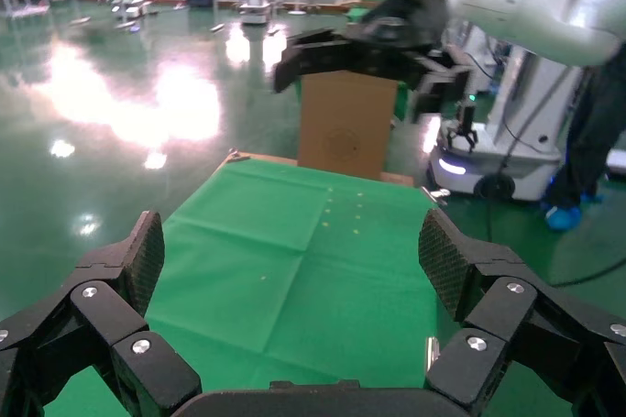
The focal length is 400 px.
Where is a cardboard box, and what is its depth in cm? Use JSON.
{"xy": [345, 129], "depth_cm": 184.7}
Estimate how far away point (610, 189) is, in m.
2.671
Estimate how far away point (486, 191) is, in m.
2.357
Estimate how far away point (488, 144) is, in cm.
227.0
